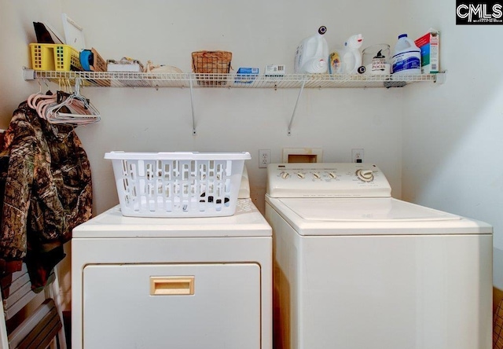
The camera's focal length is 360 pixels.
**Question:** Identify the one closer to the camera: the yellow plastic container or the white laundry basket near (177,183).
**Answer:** the white laundry basket

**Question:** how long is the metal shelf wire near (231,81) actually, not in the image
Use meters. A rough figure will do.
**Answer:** approximately 2.2 meters

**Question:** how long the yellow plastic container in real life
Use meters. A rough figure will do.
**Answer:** approximately 0.2 meters

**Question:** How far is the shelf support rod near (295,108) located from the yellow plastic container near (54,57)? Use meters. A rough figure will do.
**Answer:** approximately 1.2 meters

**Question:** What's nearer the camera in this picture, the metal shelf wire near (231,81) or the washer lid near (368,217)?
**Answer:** the washer lid

